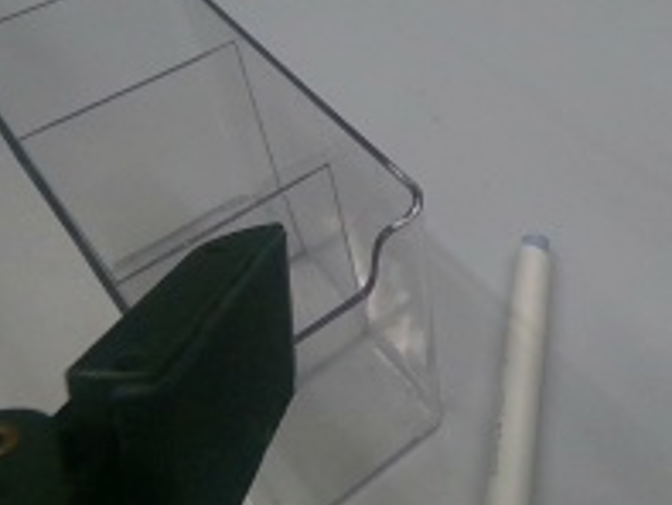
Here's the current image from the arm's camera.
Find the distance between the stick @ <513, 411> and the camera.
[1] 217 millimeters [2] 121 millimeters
[1] 217 millimeters
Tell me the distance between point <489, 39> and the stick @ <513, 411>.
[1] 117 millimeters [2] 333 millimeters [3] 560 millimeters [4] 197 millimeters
[4] 197 millimeters
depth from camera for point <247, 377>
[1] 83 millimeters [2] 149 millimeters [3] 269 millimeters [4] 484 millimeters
[1] 83 millimeters
